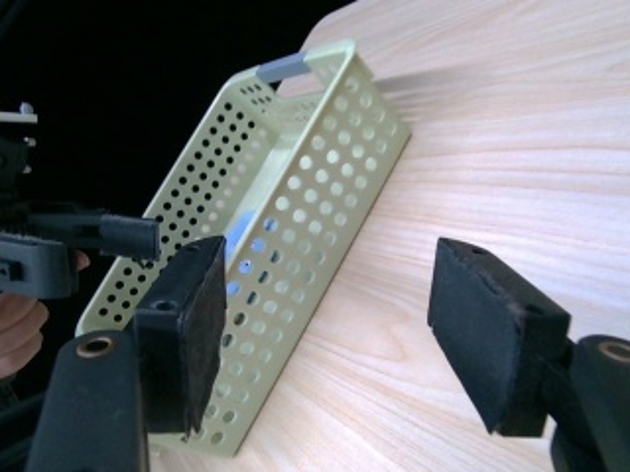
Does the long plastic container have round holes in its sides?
Yes, its sides are covered with rows of round holes.
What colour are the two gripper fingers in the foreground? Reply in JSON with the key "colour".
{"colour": "black"}
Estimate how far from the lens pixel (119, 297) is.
40.8 centimetres
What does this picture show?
A robot gripper's black fingers are held over a light wood-grain surface beside a pale plastic container with something blue inside, and another gripper is at the left.
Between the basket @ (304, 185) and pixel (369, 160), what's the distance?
5.8 centimetres
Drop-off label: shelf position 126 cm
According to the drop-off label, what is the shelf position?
The shelf position is 126 cm.
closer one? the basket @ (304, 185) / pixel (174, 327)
pixel (174, 327)
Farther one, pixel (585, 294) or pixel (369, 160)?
pixel (369, 160)
